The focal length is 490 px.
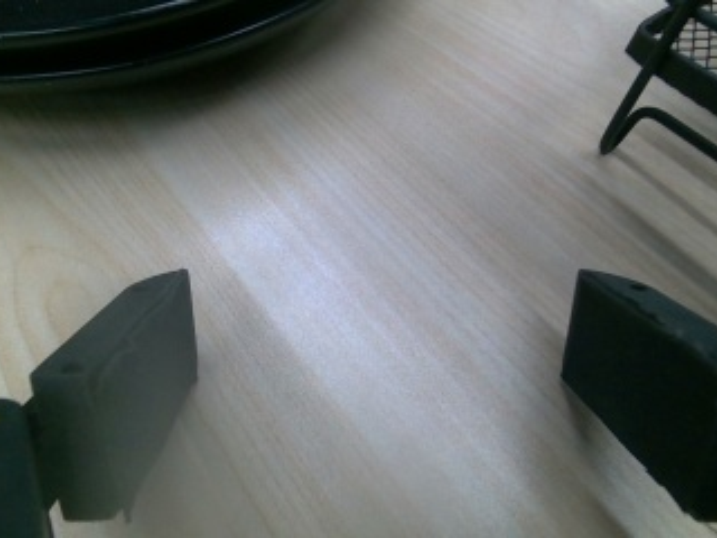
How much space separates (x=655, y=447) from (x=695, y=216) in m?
0.08

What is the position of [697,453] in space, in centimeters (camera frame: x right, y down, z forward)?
(4.4, 2.4, 6.5)

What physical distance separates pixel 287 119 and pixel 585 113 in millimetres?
84

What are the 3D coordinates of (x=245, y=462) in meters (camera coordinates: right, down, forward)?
(-0.022, 0.037, 0.092)

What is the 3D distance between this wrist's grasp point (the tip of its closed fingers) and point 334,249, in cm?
1.5

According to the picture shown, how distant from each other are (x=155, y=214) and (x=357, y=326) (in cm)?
5.8

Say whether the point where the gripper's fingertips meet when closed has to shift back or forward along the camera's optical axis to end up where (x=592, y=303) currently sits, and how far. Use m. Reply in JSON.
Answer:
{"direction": "back", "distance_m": 0.030}

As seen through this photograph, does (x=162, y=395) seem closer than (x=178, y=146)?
Yes

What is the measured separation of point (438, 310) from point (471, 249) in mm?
18

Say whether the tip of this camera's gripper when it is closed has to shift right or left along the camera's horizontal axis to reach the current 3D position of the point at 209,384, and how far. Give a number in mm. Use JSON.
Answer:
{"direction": "left", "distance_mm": 35}

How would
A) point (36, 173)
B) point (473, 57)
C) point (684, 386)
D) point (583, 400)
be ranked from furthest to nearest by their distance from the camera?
1. point (473, 57)
2. point (36, 173)
3. point (583, 400)
4. point (684, 386)

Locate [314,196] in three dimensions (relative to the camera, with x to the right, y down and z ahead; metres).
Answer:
(-0.011, -0.018, 0.123)

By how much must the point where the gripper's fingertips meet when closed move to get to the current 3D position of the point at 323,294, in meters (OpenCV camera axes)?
(-0.012, 0.000, -0.003)

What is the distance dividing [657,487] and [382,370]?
0.181 feet

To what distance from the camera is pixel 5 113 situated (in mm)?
135

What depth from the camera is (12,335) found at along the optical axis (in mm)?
103

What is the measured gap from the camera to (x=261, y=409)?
0.10m

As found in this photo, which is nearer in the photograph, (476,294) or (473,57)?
(476,294)

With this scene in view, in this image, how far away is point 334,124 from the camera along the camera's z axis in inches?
5.35

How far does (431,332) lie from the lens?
10.6cm

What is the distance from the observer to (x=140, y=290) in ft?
0.25

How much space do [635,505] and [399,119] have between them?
10.4 cm

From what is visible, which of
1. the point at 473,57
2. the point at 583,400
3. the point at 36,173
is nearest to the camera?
the point at 583,400

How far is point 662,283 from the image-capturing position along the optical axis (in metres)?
0.11

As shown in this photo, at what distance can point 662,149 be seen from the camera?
13.4 cm

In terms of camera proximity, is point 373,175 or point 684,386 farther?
point 373,175

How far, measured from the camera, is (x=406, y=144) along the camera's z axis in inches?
5.23
